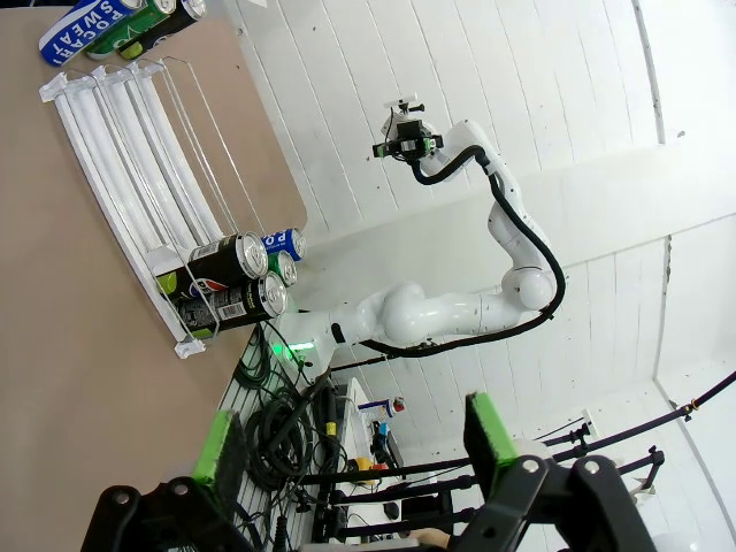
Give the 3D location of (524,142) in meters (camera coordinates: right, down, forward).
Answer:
(0.772, -0.662, 1.834)

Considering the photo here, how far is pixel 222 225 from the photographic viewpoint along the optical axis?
26.82 inches

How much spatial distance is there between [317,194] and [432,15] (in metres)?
1.05

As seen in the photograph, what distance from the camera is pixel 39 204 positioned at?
0.32 meters

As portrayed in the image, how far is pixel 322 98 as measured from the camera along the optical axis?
72.12 inches

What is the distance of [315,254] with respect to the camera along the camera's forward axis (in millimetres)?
2174

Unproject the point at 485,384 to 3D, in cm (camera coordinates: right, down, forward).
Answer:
(76.8, 67.2, 251.5)

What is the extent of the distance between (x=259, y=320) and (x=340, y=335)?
0.59 meters

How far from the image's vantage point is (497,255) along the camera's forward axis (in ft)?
6.83

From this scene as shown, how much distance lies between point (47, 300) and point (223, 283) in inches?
7.86

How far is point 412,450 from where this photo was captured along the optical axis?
2.82 meters

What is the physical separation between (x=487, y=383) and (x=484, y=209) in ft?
3.78

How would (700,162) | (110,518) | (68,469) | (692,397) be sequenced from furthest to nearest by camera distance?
(692,397) > (700,162) > (68,469) > (110,518)

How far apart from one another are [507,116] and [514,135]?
96 millimetres

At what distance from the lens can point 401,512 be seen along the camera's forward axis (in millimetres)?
1371

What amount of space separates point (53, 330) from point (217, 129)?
534mm

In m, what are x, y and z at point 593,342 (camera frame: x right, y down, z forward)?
(1.437, 0.396, 2.322)

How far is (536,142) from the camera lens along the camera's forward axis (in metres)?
1.82

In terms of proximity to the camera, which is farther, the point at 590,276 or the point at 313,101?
the point at 590,276

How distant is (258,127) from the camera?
3.084 feet

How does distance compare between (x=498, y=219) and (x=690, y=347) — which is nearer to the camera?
(x=498, y=219)

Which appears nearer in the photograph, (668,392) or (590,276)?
(590,276)

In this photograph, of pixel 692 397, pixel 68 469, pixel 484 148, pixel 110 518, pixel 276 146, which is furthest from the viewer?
pixel 692 397
